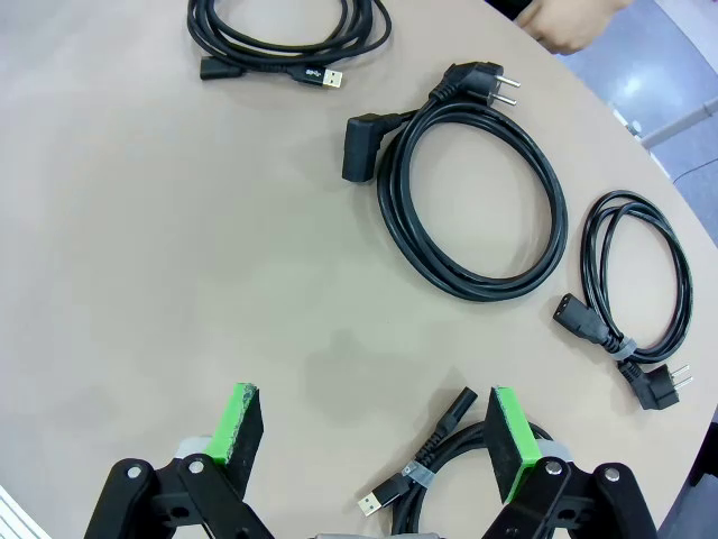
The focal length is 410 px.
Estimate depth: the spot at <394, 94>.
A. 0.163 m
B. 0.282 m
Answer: B.
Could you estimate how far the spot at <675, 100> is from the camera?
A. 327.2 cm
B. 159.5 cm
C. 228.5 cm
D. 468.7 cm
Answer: B.
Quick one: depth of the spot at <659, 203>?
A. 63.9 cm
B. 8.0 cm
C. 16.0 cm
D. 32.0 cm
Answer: D.
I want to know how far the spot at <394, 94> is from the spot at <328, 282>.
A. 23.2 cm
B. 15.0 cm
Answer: B.
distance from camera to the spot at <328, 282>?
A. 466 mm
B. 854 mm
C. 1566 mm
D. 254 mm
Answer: D.
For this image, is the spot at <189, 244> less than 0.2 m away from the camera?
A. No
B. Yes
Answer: A.
